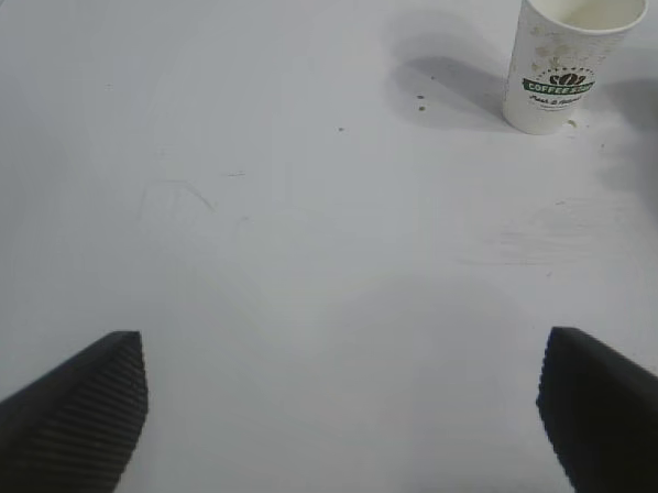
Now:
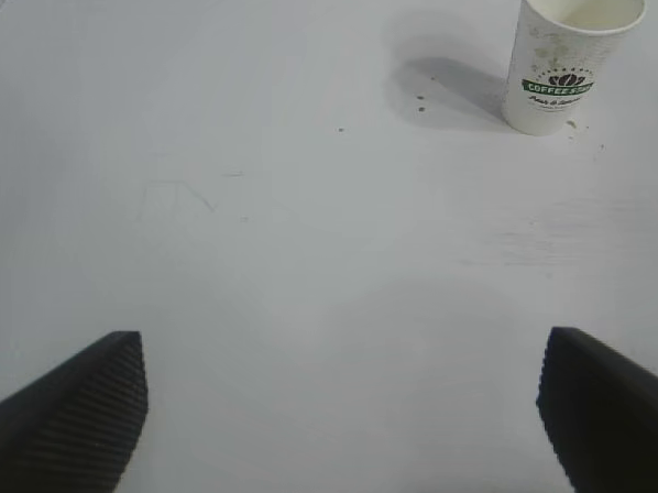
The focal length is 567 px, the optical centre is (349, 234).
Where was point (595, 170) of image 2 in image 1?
[596, 169]
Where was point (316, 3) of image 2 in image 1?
[316, 2]
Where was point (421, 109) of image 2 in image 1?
[422, 108]
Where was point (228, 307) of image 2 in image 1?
[227, 307]
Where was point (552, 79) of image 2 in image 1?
[553, 79]
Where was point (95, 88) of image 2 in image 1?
[94, 87]
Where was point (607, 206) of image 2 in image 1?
[608, 206]
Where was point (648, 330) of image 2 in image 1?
[649, 330]
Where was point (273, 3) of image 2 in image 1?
[273, 2]
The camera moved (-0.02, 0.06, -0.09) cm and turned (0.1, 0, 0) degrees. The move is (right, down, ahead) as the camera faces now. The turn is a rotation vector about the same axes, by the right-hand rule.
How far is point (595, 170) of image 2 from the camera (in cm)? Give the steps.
In image 1: (596, 169)
Lens distortion: small
With the camera's turn undone = (596, 169) rotated by (-0.1, 0, 0) degrees = (596, 170)
Disparity in x = 596 - 595 = 1 px, too small to triangulate
Depth by eye ≈ 44.4 cm
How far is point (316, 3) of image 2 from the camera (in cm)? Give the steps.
In image 1: (316, 2)
Lens distortion: small
With the camera's turn undone = (316, 2) rotated by (-0.1, 0, 0) degrees = (316, 3)
Disparity in x = 316 - 316 = 0 px, too small to triangulate
Depth by eye ≈ 54.6 cm
